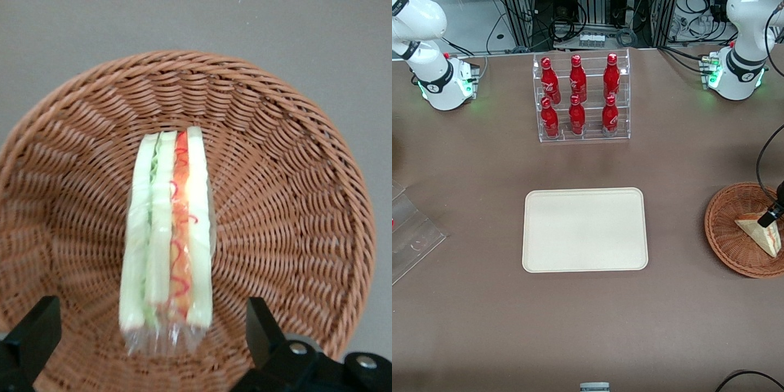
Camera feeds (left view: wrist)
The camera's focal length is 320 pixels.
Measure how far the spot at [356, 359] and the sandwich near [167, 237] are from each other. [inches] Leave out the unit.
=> 4
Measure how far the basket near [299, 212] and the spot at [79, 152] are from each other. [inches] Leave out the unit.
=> 7
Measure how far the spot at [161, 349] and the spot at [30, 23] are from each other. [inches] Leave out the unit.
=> 11
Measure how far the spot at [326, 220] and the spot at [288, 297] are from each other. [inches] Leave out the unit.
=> 3
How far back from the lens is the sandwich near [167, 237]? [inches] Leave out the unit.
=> 7
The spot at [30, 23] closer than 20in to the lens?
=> yes
